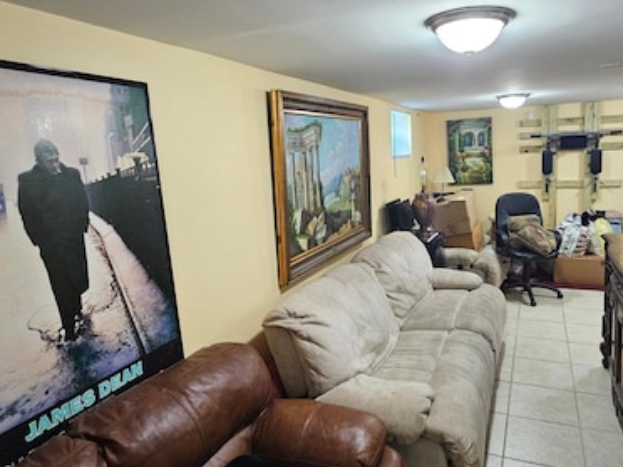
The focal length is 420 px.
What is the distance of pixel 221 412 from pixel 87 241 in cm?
79

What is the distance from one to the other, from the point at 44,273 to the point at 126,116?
62cm

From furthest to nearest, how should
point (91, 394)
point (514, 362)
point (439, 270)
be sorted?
point (439, 270)
point (514, 362)
point (91, 394)

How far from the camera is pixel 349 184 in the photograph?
3.35 m

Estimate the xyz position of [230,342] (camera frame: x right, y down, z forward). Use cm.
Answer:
(-36, 50, 206)

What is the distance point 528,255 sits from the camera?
4272mm

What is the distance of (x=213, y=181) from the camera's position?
6.80 ft

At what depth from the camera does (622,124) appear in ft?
16.7

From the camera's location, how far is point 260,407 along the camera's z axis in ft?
6.15

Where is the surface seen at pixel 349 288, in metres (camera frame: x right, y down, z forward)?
(0.25, 0.33, 2.58)

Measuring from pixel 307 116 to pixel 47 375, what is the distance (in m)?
1.95

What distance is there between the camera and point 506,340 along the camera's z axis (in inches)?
135

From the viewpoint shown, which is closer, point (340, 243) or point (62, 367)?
point (62, 367)

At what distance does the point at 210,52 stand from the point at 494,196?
17.0 feet

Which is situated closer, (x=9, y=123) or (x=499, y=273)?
(x=9, y=123)

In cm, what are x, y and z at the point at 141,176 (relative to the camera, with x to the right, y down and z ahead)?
(-64, -23, 168)

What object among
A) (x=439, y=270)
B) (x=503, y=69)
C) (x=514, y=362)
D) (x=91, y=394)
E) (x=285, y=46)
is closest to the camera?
(x=91, y=394)

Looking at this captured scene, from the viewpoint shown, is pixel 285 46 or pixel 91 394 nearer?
pixel 91 394

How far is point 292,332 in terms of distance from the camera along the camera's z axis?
6.76 ft

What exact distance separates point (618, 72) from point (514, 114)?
287 centimetres

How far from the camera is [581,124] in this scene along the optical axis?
528 centimetres

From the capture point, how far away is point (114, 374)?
1.61 metres

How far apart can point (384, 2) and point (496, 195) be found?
534 centimetres
